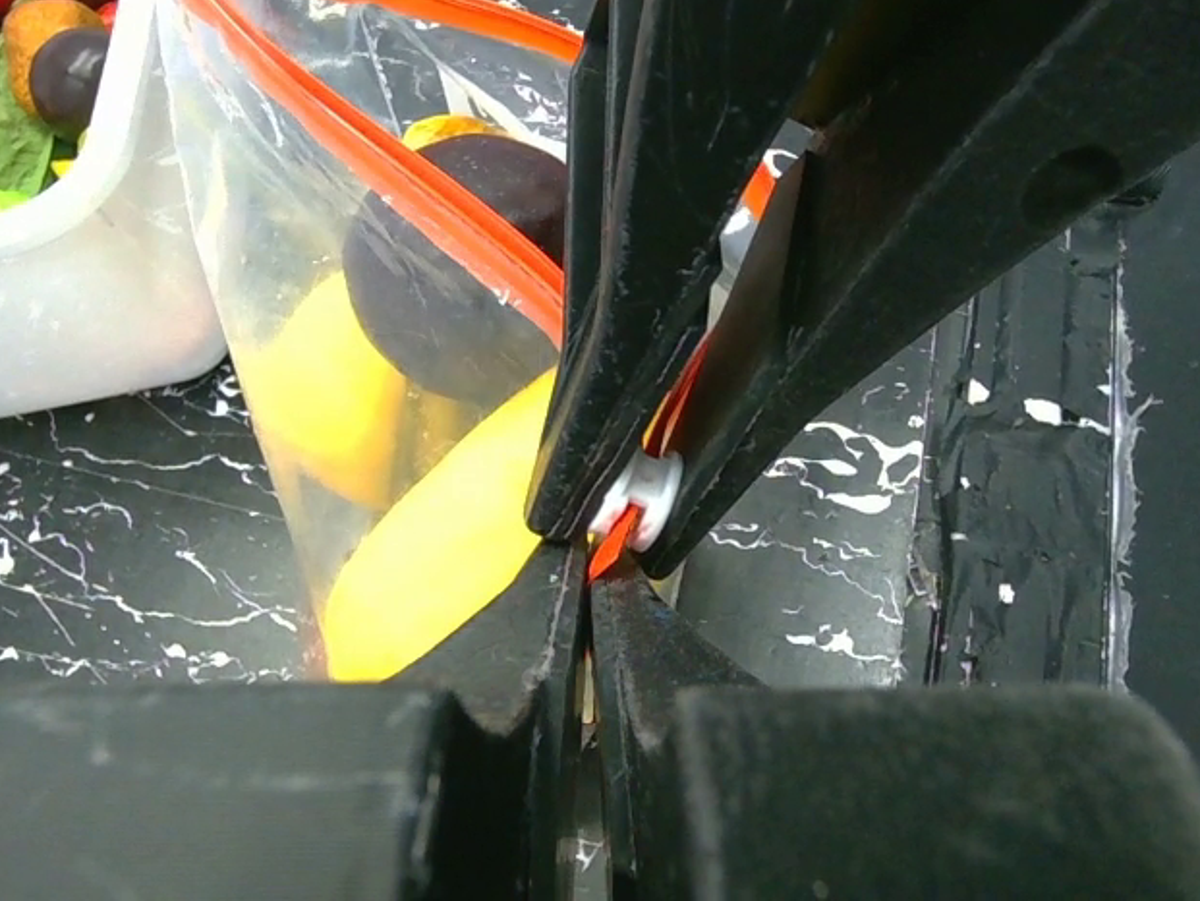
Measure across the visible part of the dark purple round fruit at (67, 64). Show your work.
Actual span ≈ 5.1 cm
Opposite edges: (51, 125), (77, 28)
Span in the image = √((77 - 51)² + (125 - 28)²) = 100 px
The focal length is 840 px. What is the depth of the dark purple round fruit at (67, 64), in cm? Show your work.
Distance = focal length · actual span / span in the image = 840 · 5.1 / 100 = 42.8 cm
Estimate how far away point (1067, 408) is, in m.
0.38
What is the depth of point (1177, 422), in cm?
36.4
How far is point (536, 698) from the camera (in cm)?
7.8
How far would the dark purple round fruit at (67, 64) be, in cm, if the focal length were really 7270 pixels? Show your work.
Distance = focal length · actual span / span in the image = 7270 · 5.1 / 100 = 370.8 cm
